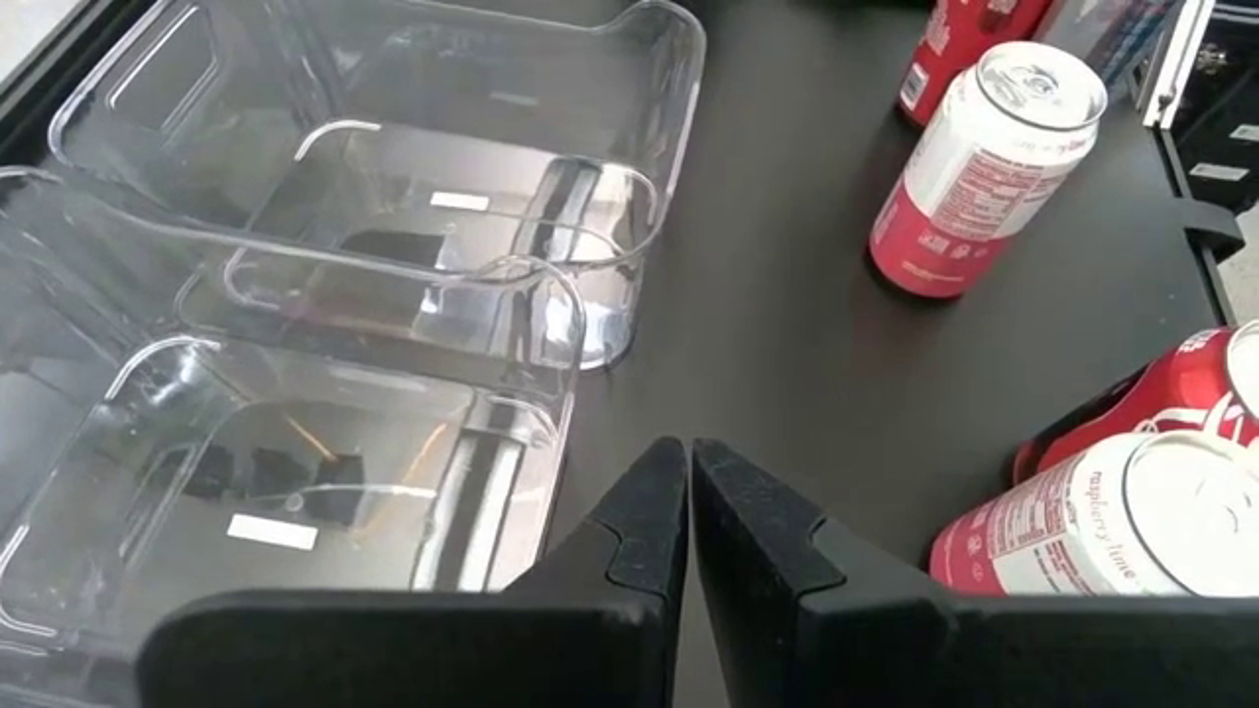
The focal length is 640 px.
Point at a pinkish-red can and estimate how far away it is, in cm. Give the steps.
Pixel: (978, 168)
Endpoints: (929, 124), (1034, 213)
Span in pixels = √((1034 - 929)² + (213 - 124)²) = 138 px
Physical span ≈ 6.4 cm
Distance = focal length × physical span / span in pixels = 640 × 6.4 / 138 = 29.7 cm
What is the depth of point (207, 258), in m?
0.31
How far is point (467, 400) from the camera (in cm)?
31.8
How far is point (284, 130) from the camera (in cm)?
38.0
